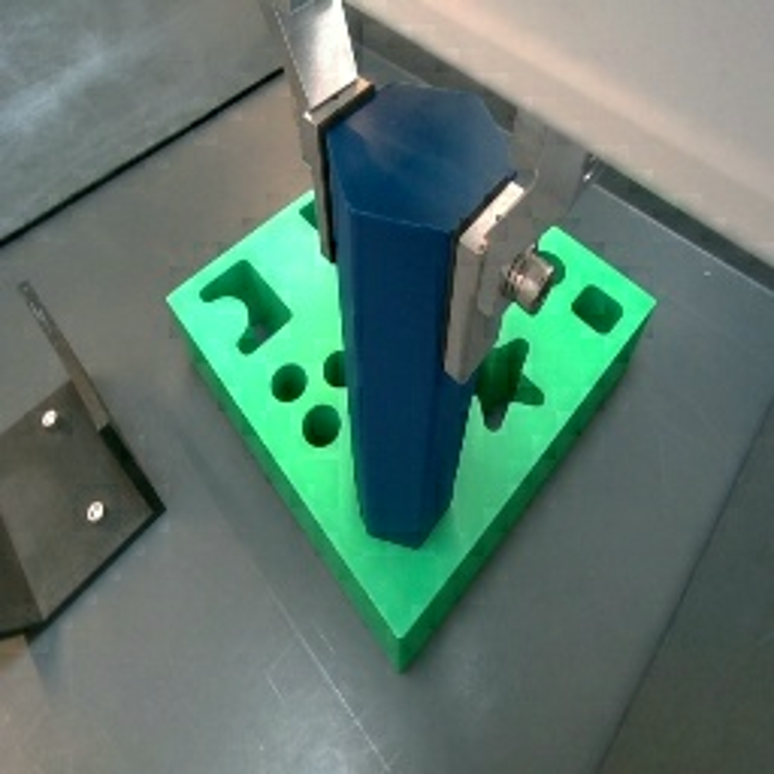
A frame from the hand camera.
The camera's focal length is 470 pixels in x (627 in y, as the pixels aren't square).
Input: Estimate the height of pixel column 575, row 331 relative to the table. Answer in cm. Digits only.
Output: 4.9
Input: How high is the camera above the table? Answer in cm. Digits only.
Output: 27.3
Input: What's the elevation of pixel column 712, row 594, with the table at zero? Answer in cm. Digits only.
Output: 1.9
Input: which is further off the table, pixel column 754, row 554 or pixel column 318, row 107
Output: pixel column 318, row 107
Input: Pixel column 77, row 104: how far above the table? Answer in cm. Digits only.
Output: 4.4
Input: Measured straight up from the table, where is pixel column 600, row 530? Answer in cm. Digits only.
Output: 0.0
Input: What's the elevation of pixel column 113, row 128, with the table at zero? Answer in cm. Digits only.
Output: 2.4
